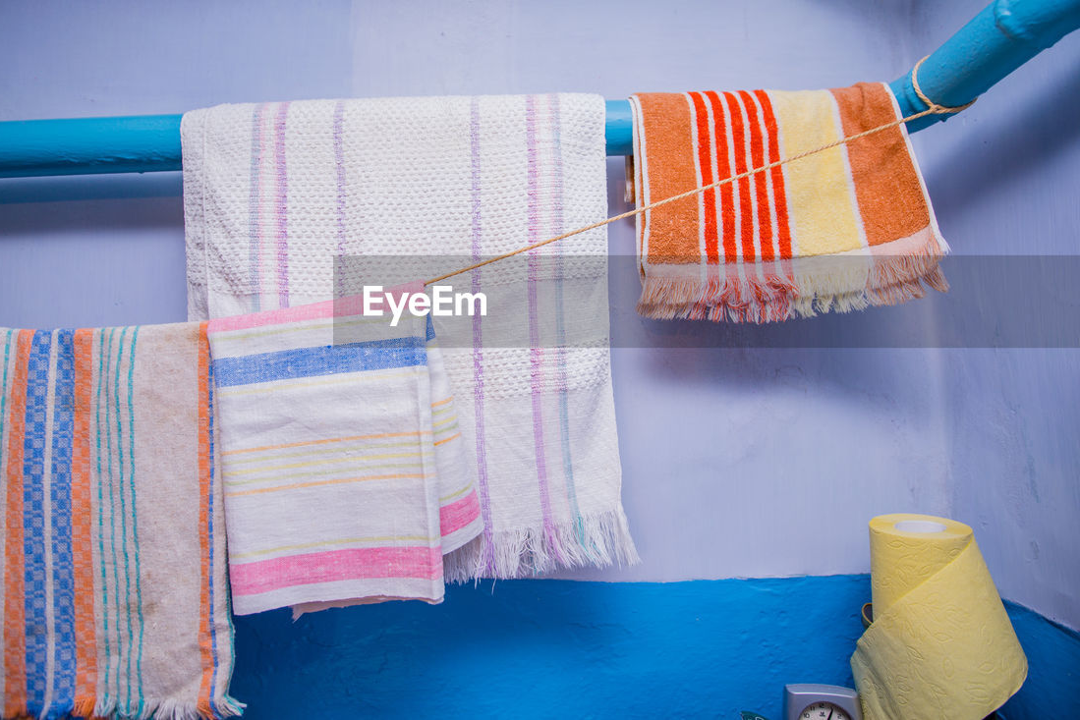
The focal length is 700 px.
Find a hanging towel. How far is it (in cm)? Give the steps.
Location: (460, 212)
Edge pixels: (287, 106), (634, 559)
Apparent size = √((634 − 287)² + (559 − 106)²) = 571 px
Real size ≈ 63.1 cm
Depth = focal length × real size / apparent size = 700 × 63.1 / 571 = 77.4 cm
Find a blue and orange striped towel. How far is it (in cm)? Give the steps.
Location: (68, 531)
Edge pixels: (49, 716), (86, 331)
Apparent size = √((86 − 49)² + (716 − 331)²) = 387 px
Real size ≈ 38.5 cm
Depth = focal length × real size / apparent size = 700 × 38.5 / 387 = 69.6 cm
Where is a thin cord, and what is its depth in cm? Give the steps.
Location: (723, 182)
Edge pixels: (426, 284), (972, 102)
Apparent size = √((972 − 426)² + (284 − 102)²) = 576 px
Real size ≈ 62.4 cm
Depth = focal length × real size / apparent size = 700 × 62.4 / 576 = 75.8 cm
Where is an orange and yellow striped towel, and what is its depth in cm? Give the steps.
Location: (780, 207)
Edge pixels: (634, 194), (936, 219)
Apparent size = √((936 − 634)² + (219 − 194)²) = 303 px
Real size ≈ 33.5 cm
Depth = focal length × real size / apparent size = 700 × 33.5 / 303 = 77.4 cm
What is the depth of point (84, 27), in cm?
92.8
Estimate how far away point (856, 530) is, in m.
0.884
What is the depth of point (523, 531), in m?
0.761
